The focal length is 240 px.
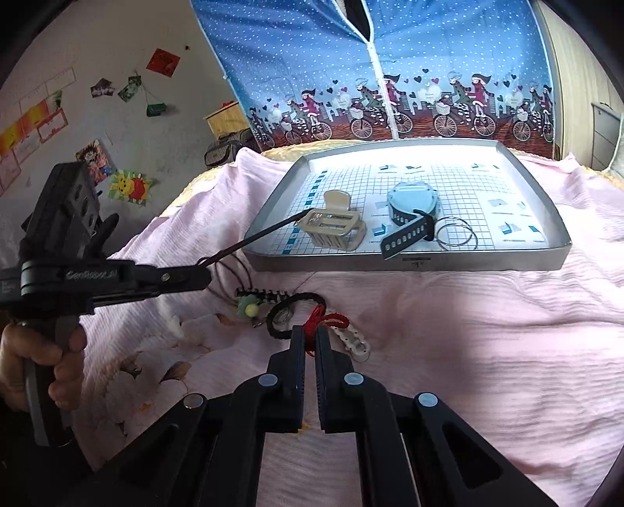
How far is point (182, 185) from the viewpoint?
1.927 metres

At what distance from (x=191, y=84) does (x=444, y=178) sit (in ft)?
8.695

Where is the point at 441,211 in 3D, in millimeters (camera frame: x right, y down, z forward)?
(148, -67, 231)

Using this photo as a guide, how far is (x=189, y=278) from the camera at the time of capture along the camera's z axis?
16.1 cm

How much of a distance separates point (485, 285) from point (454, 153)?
0.257 metres

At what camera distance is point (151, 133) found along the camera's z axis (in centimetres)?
152.5

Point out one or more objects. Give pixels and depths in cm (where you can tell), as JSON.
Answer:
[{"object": "black hair tie", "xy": [290, 314]}, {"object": "red knotted cord", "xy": [323, 318]}, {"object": "pink bedspread", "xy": [468, 332], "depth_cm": 13.6}, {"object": "white perforated clip", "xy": [353, 341], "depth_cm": 16.3}, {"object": "dark perforated band", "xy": [408, 237]}, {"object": "pale green bead", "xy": [249, 307], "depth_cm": 20.7}]

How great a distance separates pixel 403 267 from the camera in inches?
7.61

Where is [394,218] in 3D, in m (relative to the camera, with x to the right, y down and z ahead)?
(0.081, -0.050, 0.211)

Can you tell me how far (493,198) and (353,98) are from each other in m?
0.842

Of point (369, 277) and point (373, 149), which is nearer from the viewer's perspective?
point (369, 277)

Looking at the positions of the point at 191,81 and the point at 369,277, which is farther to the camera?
the point at 191,81

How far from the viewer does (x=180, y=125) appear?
1743 mm

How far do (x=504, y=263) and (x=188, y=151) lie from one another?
2.472 metres

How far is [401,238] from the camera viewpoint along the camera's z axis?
16.9cm

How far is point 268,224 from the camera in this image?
304 millimetres

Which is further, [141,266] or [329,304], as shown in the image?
[329,304]

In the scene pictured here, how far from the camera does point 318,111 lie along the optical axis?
0.895m
